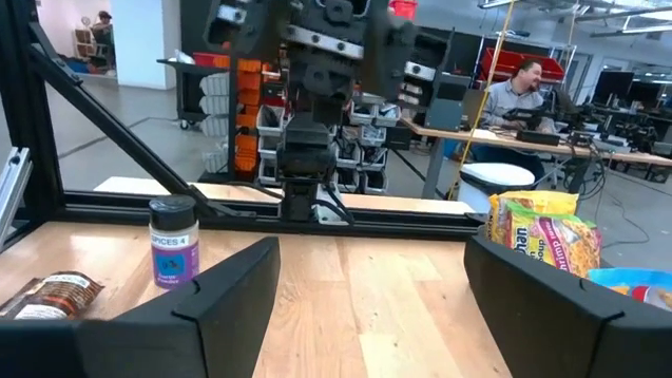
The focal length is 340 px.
Q: in the picture how much farther away pixel [562, 118] is than pixel [248, 302]
(A) 2.63 m
(B) 1.33 m
(C) 1.87 m
A: (A) 2.63 m
Q: How far off is pixel [57, 36] from the brown packet at [46, 295]?
(A) 5.94 m
(B) 3.15 m
A: (A) 5.94 m
Q: How far apart, point to point, are pixel [248, 302] and pixel [504, 172]?
(A) 2.22 m
(B) 1.22 m
A: (A) 2.22 m
Q: Can you see whether the brown packet at [46, 295] or pixel [214, 177] is farther from the camera?
(A) the brown packet at [46, 295]
(B) pixel [214, 177]
A: (B) pixel [214, 177]
Q: hey which is further back, pixel [426, 343] or pixel [486, 201]
(A) pixel [486, 201]
(B) pixel [426, 343]
A: (A) pixel [486, 201]
Q: what is distance of pixel [57, 36] to the camera
(A) 9.53 m
(B) 4.61 m
A: (B) 4.61 m
Q: How far does pixel [504, 172] lie from the point of view of this shot?
(A) 3.02 m
(B) 4.49 m
(C) 2.03 m
A: (C) 2.03 m
Q: what's the real distance pixel [486, 201] to pixel [426, 343]
(A) 1.74 m
(B) 1.15 m
A: (A) 1.74 m
